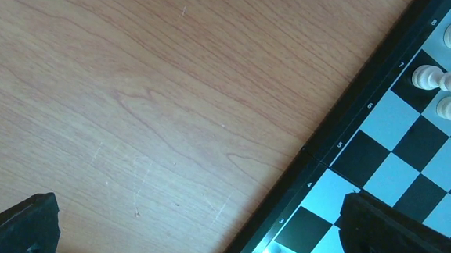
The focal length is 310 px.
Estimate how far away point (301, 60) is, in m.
0.198
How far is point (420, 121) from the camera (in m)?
0.203
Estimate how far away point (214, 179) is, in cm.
21.0
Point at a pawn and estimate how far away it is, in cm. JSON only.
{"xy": [429, 77], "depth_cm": 18.6}
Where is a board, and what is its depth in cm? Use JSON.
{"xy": [382, 143], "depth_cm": 20.3}
